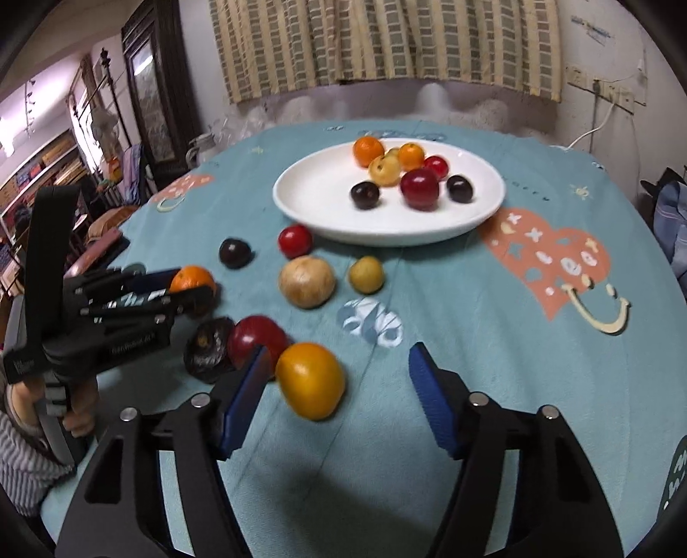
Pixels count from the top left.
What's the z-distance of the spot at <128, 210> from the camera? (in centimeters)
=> Around 137.3 centimeters.
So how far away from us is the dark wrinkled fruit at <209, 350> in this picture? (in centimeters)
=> Depth: 15.5 centimeters.
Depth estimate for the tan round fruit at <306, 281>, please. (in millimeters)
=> Approximately 179 millimeters.
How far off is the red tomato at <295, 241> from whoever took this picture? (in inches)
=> About 8.8 inches from the camera.
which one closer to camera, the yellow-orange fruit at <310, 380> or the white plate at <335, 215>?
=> Closer: the yellow-orange fruit
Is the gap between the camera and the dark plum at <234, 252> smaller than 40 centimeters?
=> Yes
